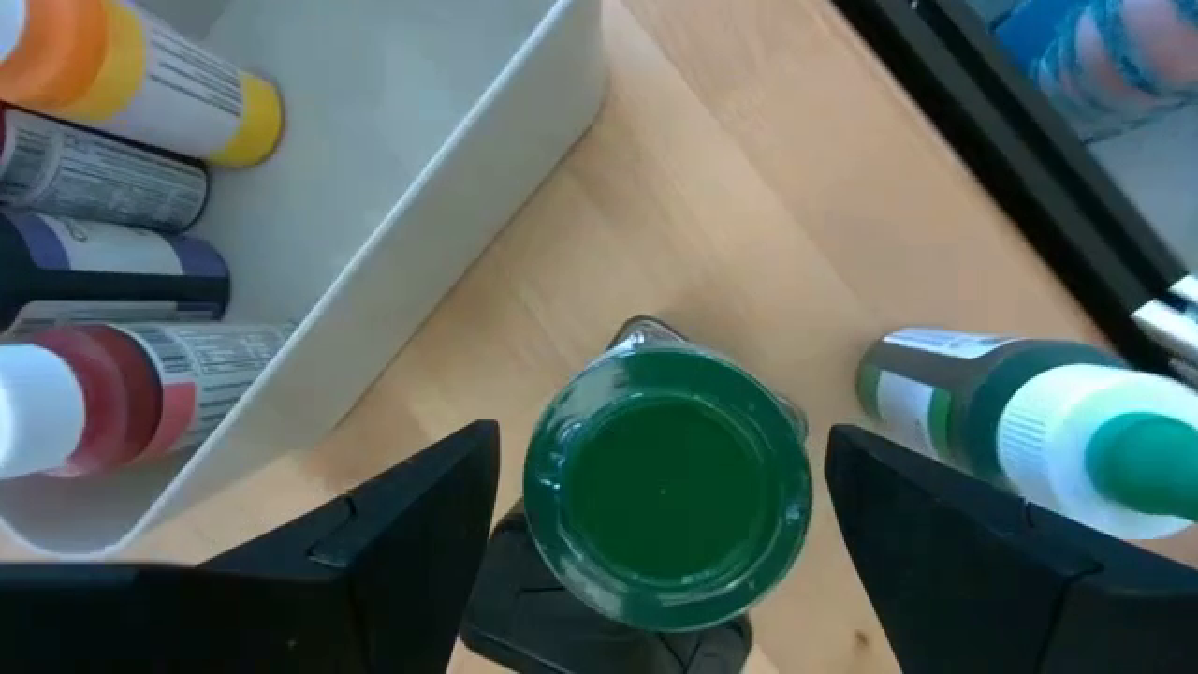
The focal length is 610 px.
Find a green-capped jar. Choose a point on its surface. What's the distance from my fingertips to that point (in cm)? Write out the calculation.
Where the fingertips would meet: at (660, 449), depth ≈ 11.0 cm
Green-capped jar: at (667, 470), depth ≈ 9.2 cm
Forward = object depth − fingertip depth = 9.2 − 11.0 = -1.8 cm
Right of the fingertips ≈ -0.1 cm
Down from the fingertips ≈ 0.0 cm
Distance = √(forward² + right² + down²) = √((-1.8)² + (-0.1)² + 0.0²) = 1.8 cm
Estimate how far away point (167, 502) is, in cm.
13.2
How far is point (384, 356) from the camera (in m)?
0.196
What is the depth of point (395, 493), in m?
0.075
